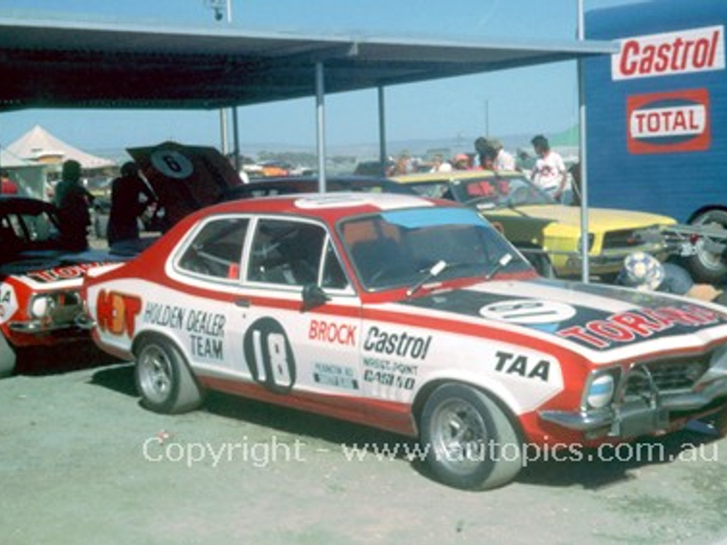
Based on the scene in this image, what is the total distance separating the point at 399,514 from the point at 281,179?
6.24 metres

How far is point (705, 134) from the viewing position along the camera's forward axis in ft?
42.0

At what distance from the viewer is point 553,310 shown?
5.46 m

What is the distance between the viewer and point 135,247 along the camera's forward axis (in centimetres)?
964

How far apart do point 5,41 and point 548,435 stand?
5045 millimetres

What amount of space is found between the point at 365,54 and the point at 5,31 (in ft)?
10.4

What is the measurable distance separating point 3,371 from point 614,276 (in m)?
6.35

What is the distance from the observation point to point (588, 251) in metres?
10.3

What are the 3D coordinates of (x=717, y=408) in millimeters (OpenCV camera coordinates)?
(2020, 777, 5653)

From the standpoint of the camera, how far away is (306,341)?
5.93m

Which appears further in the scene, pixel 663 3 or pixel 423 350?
pixel 663 3

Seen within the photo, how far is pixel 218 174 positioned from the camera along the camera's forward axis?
39.9ft

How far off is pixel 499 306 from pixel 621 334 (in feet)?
2.33

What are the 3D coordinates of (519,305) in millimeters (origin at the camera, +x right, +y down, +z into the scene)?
(877, 185, 5540)

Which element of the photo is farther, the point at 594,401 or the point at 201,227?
the point at 201,227

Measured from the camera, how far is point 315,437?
652cm

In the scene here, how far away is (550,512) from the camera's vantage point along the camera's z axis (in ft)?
16.4

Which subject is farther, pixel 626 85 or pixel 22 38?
pixel 626 85

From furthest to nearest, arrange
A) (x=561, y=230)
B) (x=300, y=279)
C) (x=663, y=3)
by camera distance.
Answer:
(x=663, y=3)
(x=561, y=230)
(x=300, y=279)

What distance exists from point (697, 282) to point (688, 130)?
2060mm

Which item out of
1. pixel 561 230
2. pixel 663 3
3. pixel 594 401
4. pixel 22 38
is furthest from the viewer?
pixel 663 3

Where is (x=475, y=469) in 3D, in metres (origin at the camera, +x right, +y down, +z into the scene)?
(0.60, 1.04, 5.24)

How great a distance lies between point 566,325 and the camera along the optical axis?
5.17m
